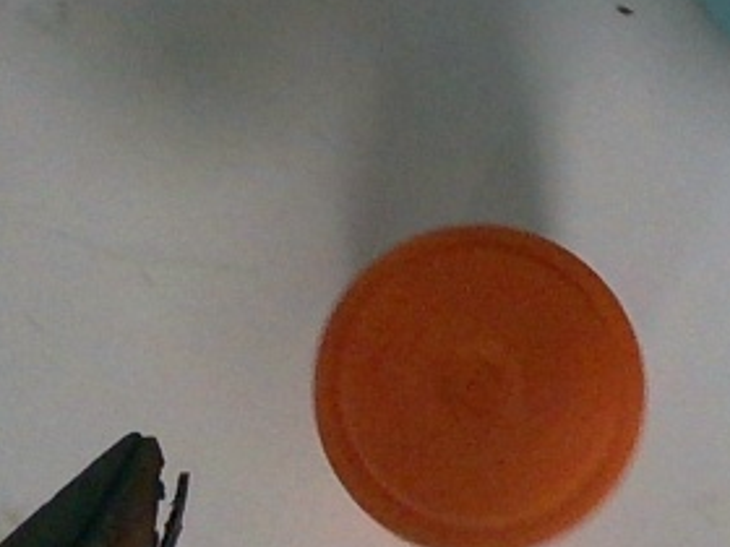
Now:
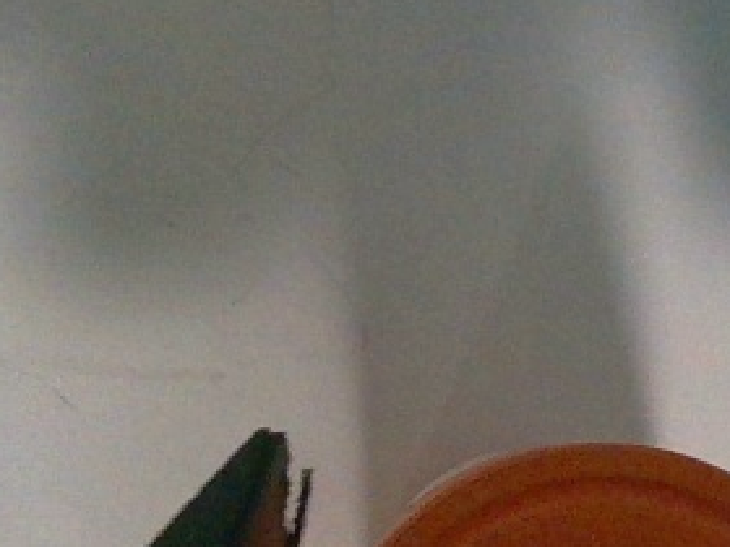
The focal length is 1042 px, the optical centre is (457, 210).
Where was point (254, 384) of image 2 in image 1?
[281, 275]
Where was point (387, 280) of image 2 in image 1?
[380, 215]
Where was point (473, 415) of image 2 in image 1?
hidden
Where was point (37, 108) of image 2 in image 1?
[144, 79]
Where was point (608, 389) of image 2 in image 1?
hidden
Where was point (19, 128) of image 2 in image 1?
[130, 92]
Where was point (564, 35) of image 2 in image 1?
[519, 57]
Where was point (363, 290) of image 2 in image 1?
[363, 220]
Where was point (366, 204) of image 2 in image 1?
[369, 162]
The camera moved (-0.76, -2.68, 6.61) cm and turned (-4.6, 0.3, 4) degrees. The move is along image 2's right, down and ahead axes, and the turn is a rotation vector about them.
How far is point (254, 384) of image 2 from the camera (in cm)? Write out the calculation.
Same point in image 1: (281, 275)
Lens distortion: small
With the camera's turn undone = (281, 275) rotated by (4.6, -0.3, -4) degrees = (278, 204)
Disparity in y = 204 - 384 = -180 px
Pixels from centre = 204 - 210 = -6 px
Depth = (focal length * move down - pixels from centre * move ahead) / disparity = (1042 * (-2.68) - (-6) * 6.61) / (-180) = (-2792.56 - (-39.66)) / (-180) = -2752.9 / (-180) = 15.3 cm
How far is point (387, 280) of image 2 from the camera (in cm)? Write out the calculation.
Same point in image 1: (380, 215)
Lens distortion: small
With the camera's turn undone = (380, 215) rotated by (4.6, -0.3, -4) degrees = (372, 137)
Disparity in y = 137 - 280 = -143 px
Pixels from centre = 137 - 210 = -73 px
Depth = (focal length * move down - pixels from centre * move ahead) / disparity = (1042 * (-2.68) - (-73) * 6.61) / (-143) = (-2792.56 - (-482.53)) / (-143) = -2310.03 / (-143) = 16.2 cm
